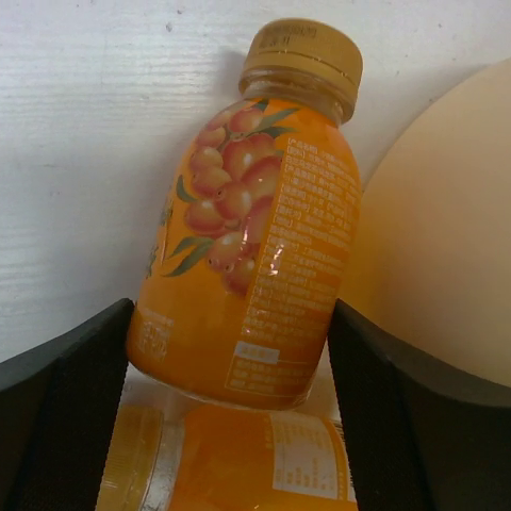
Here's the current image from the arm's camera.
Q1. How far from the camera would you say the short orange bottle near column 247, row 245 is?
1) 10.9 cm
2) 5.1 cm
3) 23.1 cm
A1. 1)

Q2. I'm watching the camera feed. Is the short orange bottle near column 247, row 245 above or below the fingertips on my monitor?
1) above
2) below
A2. 1)

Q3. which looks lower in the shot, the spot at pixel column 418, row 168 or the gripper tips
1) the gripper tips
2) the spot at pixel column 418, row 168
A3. 1)

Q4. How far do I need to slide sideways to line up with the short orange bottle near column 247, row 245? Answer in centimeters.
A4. 0.8 cm to the right

